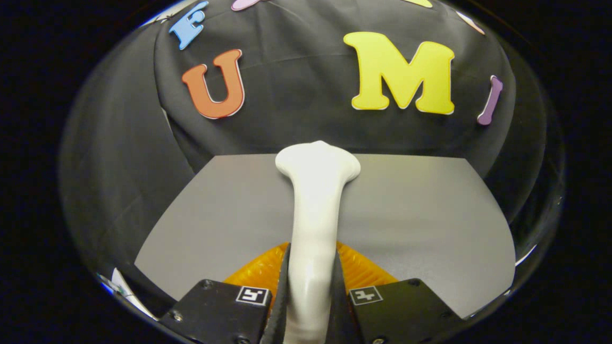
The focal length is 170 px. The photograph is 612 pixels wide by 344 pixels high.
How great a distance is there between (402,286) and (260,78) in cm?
62.8

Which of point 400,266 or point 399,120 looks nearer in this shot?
point 400,266

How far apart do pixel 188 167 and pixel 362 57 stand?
0.898 m

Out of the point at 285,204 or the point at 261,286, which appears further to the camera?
the point at 285,204

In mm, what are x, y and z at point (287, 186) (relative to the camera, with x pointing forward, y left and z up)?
(252, 28, -24)

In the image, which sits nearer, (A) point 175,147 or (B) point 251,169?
(B) point 251,169

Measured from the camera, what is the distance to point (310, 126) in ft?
1.918

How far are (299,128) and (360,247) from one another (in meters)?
0.521

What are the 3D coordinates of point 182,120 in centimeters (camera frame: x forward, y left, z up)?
(57.0, 54.4, 26.2)

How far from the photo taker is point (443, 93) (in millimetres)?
363

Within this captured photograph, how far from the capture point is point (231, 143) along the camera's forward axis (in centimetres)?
66.4

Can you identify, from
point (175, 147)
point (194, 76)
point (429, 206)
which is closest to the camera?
point (429, 206)

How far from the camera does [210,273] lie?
0.444 ft

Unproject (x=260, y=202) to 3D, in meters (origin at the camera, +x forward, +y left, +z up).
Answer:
(0.229, 0.064, -0.049)

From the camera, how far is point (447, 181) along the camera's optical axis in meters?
0.214

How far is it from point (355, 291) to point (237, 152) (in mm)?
726

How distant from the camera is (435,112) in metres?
0.427

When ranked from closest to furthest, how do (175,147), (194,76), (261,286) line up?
(261,286) → (194,76) → (175,147)

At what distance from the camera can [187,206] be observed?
23.8cm

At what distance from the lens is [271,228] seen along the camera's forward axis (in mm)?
189

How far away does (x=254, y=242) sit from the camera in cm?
17.3

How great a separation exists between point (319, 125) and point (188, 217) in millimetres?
508

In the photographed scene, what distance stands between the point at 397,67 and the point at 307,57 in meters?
0.282
